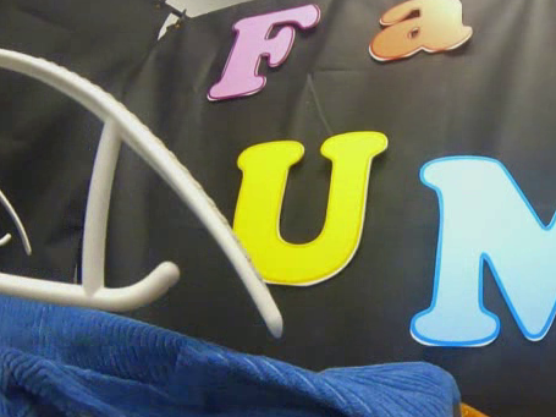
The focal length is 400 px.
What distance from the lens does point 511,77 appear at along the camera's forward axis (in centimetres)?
55.8

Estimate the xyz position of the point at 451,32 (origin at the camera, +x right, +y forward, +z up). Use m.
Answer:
(0.315, 0.674, 0.418)

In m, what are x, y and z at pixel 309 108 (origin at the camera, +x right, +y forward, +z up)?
(0.052, 0.751, 0.220)

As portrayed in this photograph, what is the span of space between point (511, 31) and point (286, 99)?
0.483 m

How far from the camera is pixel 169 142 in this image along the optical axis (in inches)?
36.38

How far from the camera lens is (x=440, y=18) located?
70.6cm

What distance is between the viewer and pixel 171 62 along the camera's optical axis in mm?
1077

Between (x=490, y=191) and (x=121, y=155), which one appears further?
(x=121, y=155)

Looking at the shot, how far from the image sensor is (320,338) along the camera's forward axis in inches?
21.52

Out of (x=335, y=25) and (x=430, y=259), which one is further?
(x=335, y=25)

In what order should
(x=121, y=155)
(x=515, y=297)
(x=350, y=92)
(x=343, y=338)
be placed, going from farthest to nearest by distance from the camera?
1. (x=121, y=155)
2. (x=350, y=92)
3. (x=343, y=338)
4. (x=515, y=297)

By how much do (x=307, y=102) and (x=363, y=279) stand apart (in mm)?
419

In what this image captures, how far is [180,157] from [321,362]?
58.9cm

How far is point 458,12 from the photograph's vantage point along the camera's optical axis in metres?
0.692

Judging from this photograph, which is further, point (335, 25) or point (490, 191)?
point (335, 25)

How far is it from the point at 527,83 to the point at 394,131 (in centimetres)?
25.2

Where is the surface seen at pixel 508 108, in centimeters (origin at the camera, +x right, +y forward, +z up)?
(35.7, 53.4, 19.4)

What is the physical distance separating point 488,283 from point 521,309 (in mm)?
61

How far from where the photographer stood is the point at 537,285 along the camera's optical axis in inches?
15.90

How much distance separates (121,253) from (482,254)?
74.4cm

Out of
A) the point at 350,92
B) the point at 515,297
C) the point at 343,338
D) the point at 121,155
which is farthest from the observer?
the point at 121,155

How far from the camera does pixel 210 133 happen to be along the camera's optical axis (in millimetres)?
861

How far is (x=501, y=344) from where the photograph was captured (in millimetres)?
405
